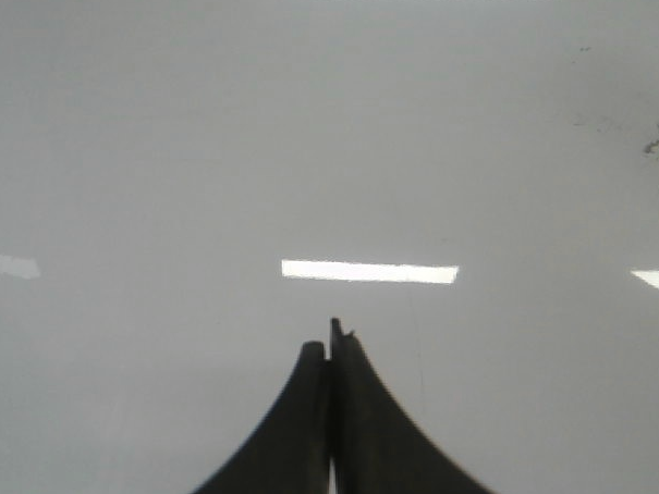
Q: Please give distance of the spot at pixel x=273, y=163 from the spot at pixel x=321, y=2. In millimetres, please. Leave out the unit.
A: 127
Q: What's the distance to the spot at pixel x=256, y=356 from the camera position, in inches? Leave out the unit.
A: 14.4
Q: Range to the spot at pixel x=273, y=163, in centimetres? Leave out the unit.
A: 38.4
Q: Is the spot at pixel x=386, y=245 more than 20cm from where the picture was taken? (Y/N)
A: Y
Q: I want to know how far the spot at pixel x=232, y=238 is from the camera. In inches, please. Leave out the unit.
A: 14.8
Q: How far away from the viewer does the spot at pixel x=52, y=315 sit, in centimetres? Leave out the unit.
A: 36.9
